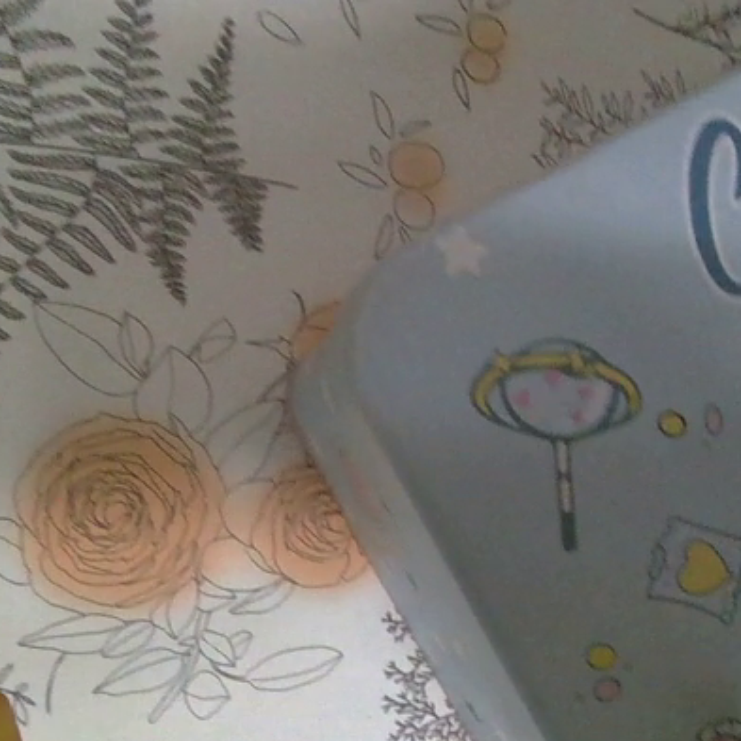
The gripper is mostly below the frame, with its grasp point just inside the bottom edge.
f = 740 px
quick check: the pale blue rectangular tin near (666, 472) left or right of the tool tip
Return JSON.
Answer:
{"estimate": "right"}
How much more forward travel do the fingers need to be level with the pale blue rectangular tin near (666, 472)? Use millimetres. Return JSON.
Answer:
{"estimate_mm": 13}
